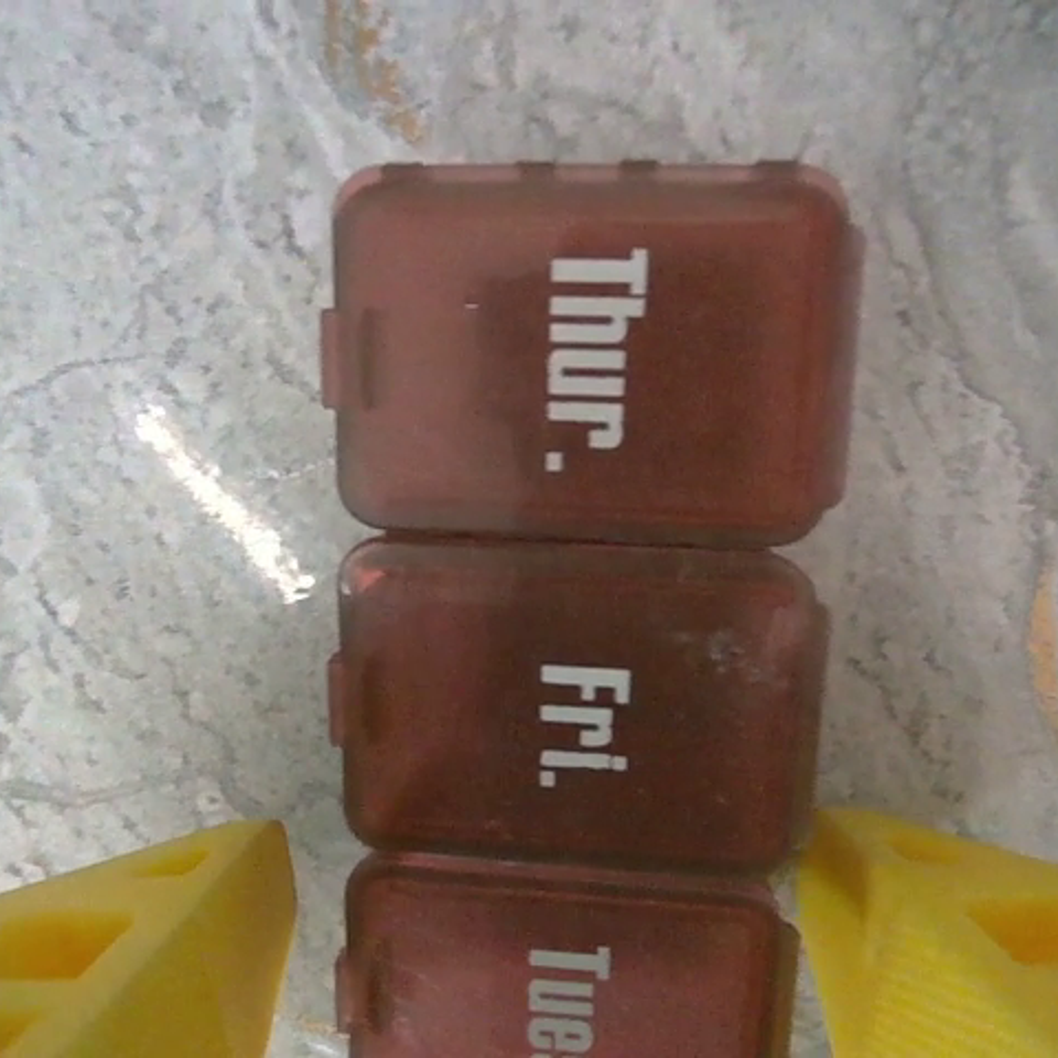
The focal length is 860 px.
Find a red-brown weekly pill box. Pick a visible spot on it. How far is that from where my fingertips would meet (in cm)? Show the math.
Where the fingertips would meet: at (548, 855), depth ≈ 9.3 cm
Red-brown weekly pill box: at (474, 957), depth ≈ 8.3 cm
Ahead = object depth − fingertip depth = 8.3 − 9.3 = -1.0 cm
Right of the fingertips ≈ -0.7 cm
Down from the fingertips ≈ 0.6 cm
Distance = √(ahead² + right² + down²) = √((-1.0)² + (-0.7)² + 0.6²) = 1.4 cm
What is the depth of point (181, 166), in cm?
8.8
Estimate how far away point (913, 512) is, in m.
0.09
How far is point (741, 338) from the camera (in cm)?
7.0
